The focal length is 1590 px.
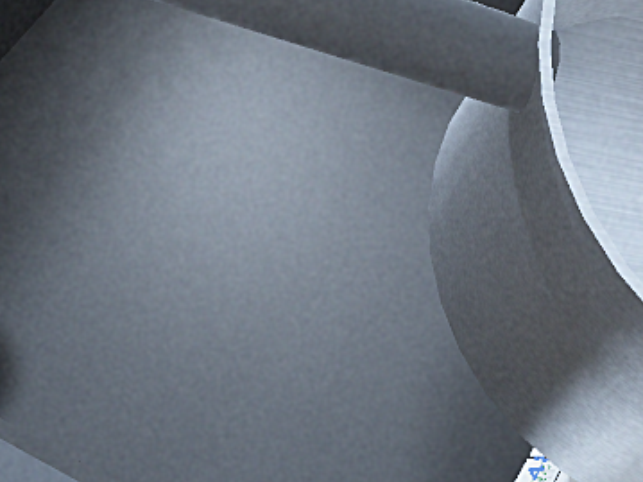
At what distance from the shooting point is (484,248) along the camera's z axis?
0.405 m

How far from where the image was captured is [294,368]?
0.523 metres

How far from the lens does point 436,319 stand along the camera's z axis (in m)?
0.530

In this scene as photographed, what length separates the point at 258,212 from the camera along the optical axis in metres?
0.555

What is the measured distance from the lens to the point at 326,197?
55.7 centimetres

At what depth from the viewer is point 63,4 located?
0.607 meters

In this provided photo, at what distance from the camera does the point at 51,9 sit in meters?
0.606

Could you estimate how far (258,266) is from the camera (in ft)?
1.784
